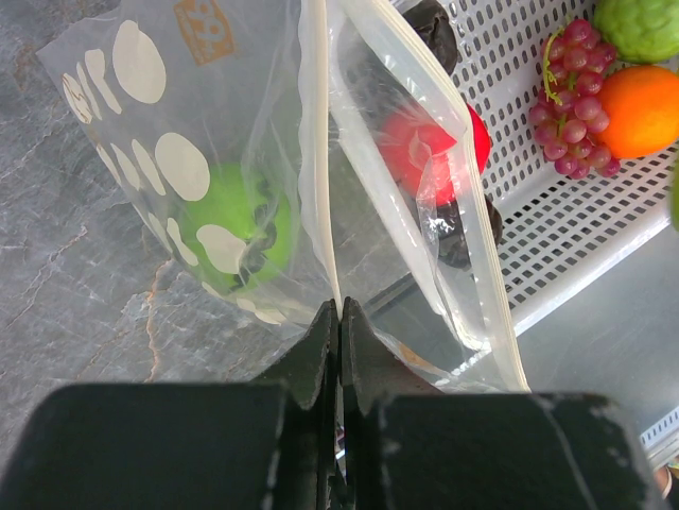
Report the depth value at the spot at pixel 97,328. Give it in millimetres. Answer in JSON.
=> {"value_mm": 321}
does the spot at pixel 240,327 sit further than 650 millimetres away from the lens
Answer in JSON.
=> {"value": false}
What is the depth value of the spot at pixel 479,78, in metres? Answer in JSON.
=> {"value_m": 0.342}
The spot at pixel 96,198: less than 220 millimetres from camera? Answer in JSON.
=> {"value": false}
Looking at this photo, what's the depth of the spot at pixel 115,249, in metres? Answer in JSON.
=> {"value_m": 0.305}
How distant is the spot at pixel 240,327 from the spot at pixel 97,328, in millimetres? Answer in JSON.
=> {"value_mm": 110}
